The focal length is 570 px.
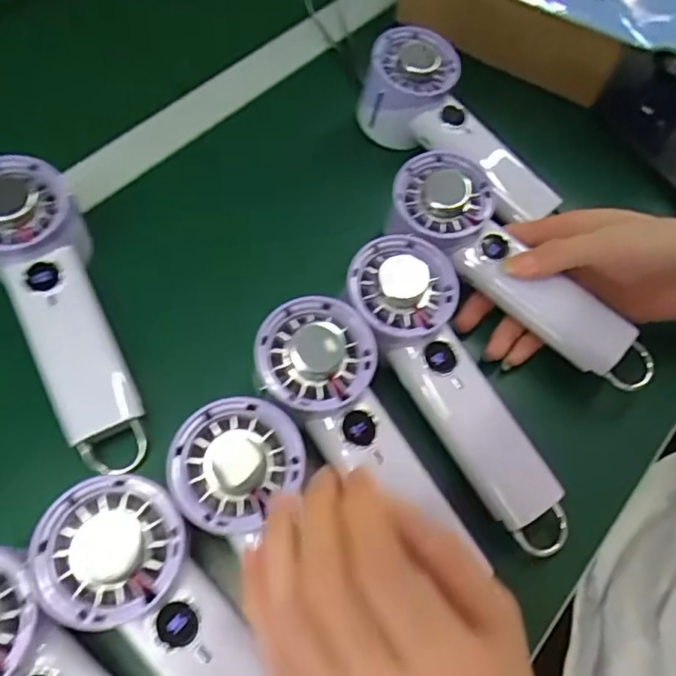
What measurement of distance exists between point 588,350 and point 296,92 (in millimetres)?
346

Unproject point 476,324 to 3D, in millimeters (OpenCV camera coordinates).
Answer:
(92, -9, 381)

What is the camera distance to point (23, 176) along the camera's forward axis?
343 millimetres

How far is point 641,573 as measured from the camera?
0.398m

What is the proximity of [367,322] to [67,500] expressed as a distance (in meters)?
0.170

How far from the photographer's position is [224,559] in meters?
0.293

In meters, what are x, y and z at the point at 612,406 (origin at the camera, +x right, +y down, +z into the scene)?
(0.177, 0.044, 0.370)

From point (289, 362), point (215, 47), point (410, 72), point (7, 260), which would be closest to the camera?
point (289, 362)

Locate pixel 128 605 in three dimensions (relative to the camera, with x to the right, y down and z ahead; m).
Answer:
(-0.091, 0.116, 0.249)

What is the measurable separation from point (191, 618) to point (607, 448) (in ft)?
0.861

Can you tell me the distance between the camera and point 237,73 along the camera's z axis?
50.9cm

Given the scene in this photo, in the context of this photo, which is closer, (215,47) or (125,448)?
(125,448)

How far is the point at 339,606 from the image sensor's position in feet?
0.618

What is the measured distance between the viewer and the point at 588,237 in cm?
34.7

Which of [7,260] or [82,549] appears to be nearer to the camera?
[82,549]

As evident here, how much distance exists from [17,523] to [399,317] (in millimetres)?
319

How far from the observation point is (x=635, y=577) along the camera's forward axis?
39.8cm

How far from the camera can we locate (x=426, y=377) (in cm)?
32.5

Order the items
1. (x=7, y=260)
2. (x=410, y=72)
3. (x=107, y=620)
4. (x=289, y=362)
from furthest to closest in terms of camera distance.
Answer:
(x=410, y=72)
(x=7, y=260)
(x=289, y=362)
(x=107, y=620)

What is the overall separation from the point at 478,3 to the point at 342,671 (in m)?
0.667

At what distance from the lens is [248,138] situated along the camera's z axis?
1.659 feet

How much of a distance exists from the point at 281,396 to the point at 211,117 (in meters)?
0.375

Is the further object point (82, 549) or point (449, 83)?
point (449, 83)
